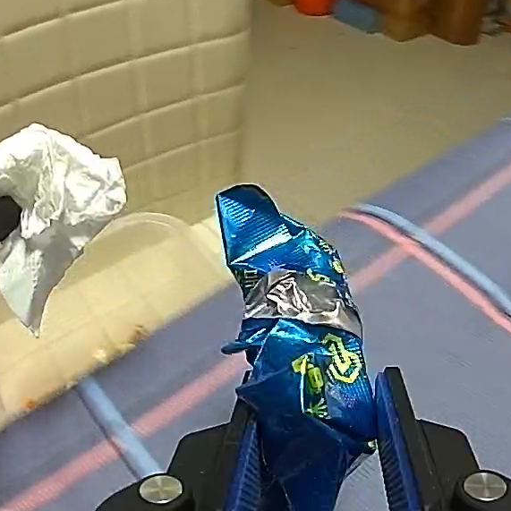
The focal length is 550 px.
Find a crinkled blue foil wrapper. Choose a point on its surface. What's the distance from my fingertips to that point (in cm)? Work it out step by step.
Where the fingertips would meet: at (325, 397), depth ≈ 12.9 cm
Crinkled blue foil wrapper: at (309, 395), depth ≈ 10.4 cm
Ahead = object depth - fingertip depth = 10.4 - 12.9 = -2.5 cm
Right of the fingertips ≈ -0.3 cm
Down from the fingertips ≈ -0.8 cm
Total distance = sqrt(ahead^2 + right^2 + down^2) = sqrt((-2.5)^2 + (-0.3)^2 + (-0.8)^2) = 2.6 cm
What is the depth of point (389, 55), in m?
2.036
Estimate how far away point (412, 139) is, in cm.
165.9
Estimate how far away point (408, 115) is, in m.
1.753
